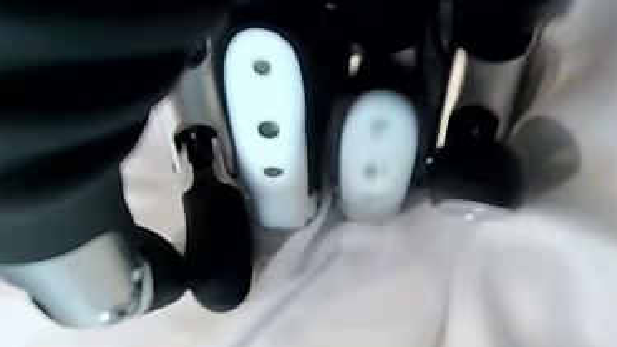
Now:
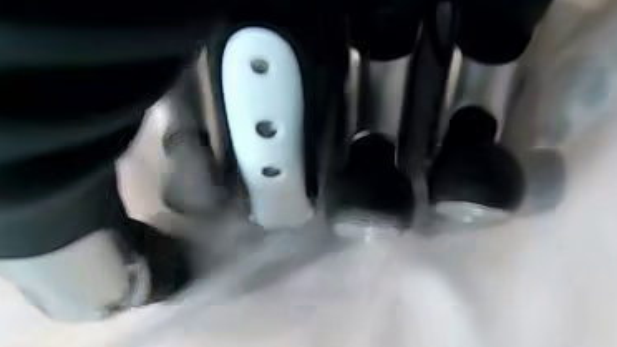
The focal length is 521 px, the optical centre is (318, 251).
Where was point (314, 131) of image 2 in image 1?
on the gripper
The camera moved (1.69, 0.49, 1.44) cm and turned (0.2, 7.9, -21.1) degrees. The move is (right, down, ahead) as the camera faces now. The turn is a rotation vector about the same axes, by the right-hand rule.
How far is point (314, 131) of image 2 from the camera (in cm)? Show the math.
In image 1: it moves with the camera, so can't triangulate
Estimated depth ≈ 9.6 cm
